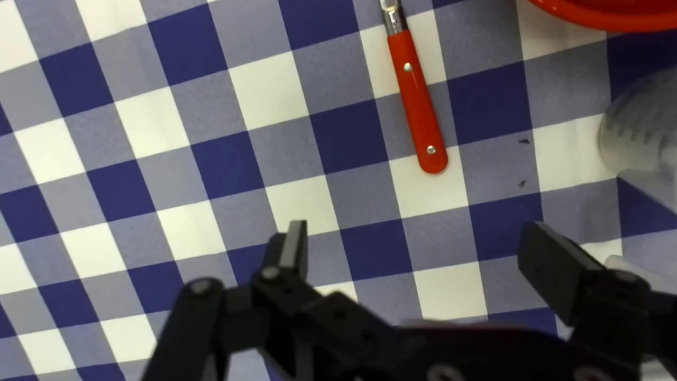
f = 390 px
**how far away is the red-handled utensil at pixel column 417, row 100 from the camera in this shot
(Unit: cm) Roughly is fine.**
23

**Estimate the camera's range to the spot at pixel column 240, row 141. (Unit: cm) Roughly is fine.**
26

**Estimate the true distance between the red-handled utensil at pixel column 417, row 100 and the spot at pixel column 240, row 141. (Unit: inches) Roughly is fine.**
5

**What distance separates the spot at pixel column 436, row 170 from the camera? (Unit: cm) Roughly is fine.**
24

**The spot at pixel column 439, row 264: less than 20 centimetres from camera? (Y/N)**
N

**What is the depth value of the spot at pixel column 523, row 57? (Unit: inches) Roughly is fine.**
9

